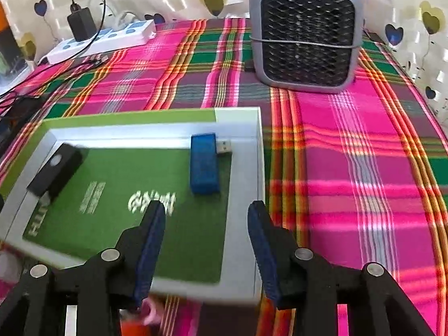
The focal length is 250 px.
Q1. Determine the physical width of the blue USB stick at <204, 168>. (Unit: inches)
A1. Approximately 0.9in.

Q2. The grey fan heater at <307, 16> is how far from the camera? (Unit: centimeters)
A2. Approximately 19.2cm.

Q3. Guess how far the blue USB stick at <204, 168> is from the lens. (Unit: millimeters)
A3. Approximately 187mm.

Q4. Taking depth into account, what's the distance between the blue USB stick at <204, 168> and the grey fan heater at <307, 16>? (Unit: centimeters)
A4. Approximately 16.7cm.

